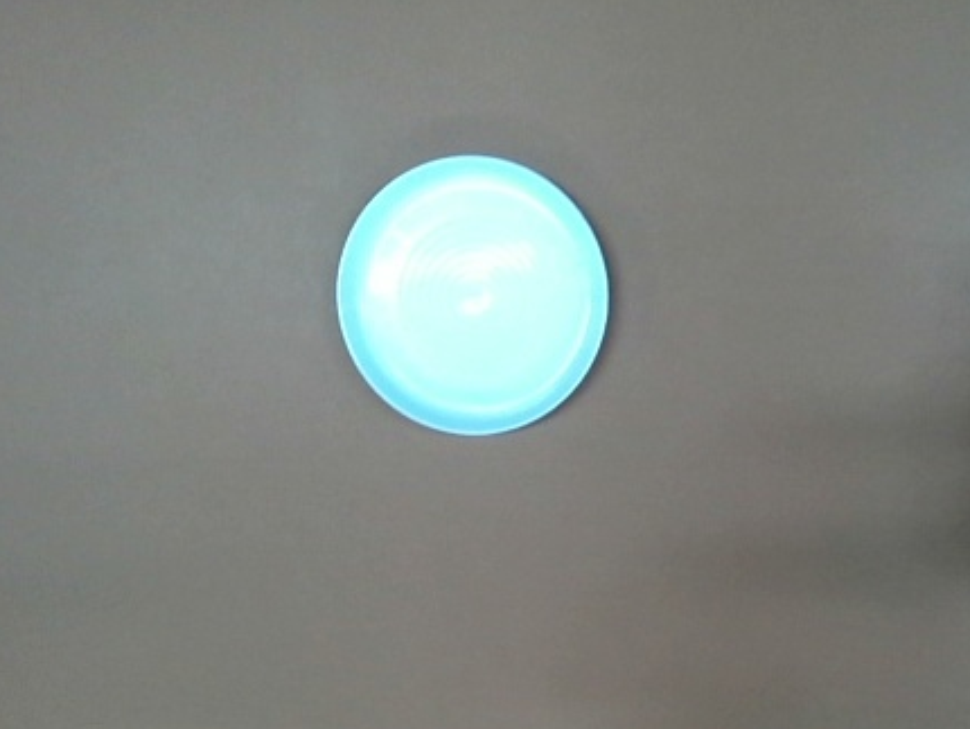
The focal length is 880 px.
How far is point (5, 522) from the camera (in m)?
0.66
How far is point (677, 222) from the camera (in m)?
0.59
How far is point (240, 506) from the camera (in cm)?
64.7
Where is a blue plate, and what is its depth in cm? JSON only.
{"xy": [472, 290], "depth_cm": 60.1}
